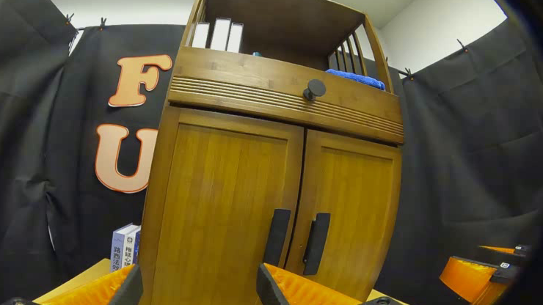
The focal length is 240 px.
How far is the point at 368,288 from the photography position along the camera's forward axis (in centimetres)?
47.7

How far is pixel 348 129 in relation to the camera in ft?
1.664

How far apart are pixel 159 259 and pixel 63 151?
0.888m

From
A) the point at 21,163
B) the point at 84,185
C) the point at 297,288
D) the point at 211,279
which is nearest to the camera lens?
the point at 297,288

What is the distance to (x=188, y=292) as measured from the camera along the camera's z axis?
1.219 ft

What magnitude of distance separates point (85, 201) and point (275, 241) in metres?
0.951

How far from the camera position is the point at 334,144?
503 millimetres

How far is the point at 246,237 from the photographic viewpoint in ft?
1.380

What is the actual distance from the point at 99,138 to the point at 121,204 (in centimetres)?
35.7

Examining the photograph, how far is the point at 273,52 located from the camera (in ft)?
3.069

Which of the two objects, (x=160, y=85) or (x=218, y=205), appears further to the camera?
(x=160, y=85)

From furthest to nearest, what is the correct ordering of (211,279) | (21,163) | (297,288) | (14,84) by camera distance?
(21,163), (14,84), (211,279), (297,288)

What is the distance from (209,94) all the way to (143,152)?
60.5cm

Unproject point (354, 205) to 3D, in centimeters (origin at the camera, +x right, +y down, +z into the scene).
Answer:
(19.8, 13.4, 51.2)

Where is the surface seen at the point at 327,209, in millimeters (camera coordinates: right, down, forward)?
(125, 133, 481)

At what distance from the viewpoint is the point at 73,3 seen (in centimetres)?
111.2

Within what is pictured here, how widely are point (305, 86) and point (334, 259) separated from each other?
443 mm

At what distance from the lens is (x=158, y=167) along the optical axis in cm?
38.8

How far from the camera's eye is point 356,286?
0.475 m

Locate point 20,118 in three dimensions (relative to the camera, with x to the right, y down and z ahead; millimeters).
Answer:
(-1003, -173, 533)

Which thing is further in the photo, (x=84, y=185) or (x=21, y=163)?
(x=84, y=185)

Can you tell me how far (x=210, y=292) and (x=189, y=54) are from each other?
0.571 meters
